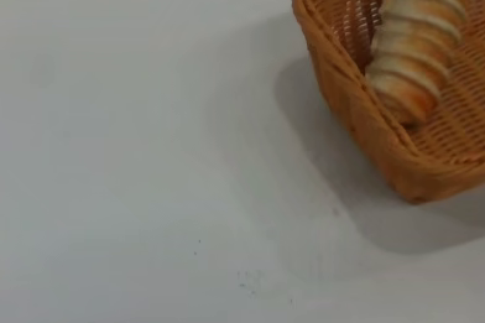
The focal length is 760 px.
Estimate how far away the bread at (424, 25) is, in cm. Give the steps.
Real size ~ 6.1 cm
Endpoints: (380, 15), (463, 35)
Size in the image = sqrt((463 - 380)**2 + (35 - 15)**2) = 85 px
Distance from the camera = focal length * real size / size in the image = 760 * 6.1 / 85 = 54.5 cm
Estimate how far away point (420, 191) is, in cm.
51.6
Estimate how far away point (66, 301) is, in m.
0.536
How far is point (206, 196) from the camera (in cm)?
57.6
